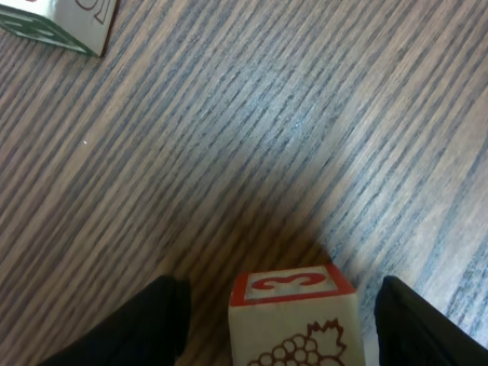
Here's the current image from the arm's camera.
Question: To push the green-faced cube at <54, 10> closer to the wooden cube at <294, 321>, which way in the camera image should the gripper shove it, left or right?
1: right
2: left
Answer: 1

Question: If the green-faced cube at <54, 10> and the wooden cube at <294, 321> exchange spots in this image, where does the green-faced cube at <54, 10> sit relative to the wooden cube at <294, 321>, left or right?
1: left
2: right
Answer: 2

